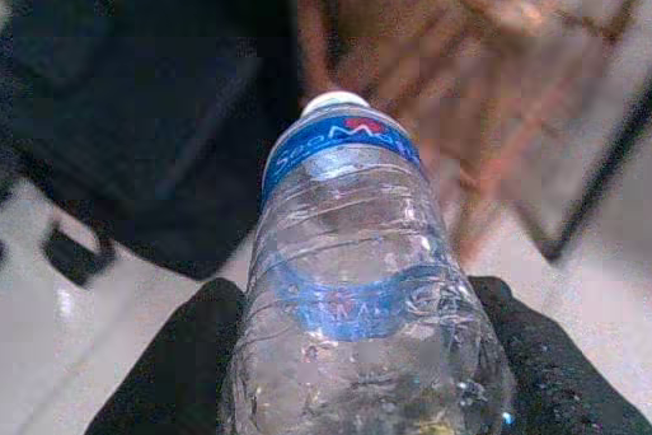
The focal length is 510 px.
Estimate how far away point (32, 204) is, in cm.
81.8
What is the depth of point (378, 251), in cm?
8.4
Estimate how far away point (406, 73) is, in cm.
52.7
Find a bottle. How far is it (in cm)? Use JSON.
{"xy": [366, 414], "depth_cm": 6.5}
